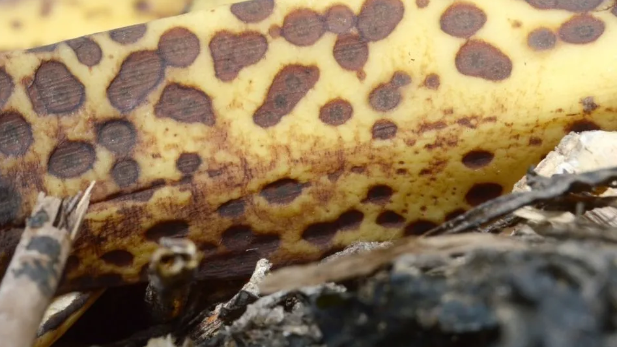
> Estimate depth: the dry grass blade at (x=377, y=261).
The camera is 14.7 cm from the dry grass blade at (x=377, y=261).
